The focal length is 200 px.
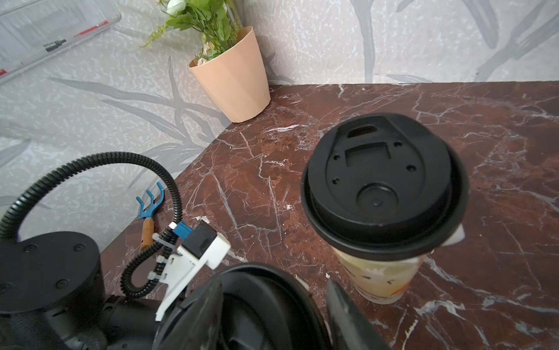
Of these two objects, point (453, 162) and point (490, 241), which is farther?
point (490, 241)

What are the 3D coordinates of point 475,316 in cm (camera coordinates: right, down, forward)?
(19.3, 12.3, 18.6)

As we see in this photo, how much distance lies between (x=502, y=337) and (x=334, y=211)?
215 millimetres

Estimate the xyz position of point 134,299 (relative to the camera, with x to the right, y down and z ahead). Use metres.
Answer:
(-0.143, 0.118, 0.203)

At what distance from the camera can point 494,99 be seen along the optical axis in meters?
0.320

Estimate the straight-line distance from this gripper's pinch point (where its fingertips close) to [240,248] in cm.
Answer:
25.5

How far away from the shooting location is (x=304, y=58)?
1.885 feet

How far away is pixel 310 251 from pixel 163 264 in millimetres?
188

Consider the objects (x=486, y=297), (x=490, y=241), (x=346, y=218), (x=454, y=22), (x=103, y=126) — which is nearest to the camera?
(x=346, y=218)

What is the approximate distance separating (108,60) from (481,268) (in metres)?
0.747

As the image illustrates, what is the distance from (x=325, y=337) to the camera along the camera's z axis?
84 millimetres

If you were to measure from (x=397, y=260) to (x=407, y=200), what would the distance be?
0.028m

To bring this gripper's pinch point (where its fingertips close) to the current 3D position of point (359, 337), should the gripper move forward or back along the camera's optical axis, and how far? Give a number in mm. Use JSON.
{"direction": "back", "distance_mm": 33}

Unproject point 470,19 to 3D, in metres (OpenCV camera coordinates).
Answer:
(0.334, -0.247, 0.332)

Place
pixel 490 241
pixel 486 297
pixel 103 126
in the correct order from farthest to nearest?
pixel 103 126 → pixel 490 241 → pixel 486 297

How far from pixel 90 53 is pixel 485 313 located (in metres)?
0.766

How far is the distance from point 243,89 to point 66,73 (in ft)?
1.266

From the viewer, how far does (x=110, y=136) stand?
0.502 metres

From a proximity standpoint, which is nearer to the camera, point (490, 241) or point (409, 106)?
point (490, 241)

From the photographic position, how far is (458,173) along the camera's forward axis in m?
0.100

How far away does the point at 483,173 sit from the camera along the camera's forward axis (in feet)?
0.850

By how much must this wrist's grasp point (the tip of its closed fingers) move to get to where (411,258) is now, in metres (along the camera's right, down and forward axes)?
(0.067, -0.014, 0.000)

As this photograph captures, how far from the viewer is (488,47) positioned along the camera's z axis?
339mm

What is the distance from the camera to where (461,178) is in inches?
3.85

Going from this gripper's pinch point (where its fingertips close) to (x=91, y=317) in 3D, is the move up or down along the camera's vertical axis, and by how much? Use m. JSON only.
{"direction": "down", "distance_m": 0.059}

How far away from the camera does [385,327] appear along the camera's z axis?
0.673 ft

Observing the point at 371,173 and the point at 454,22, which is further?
the point at 454,22
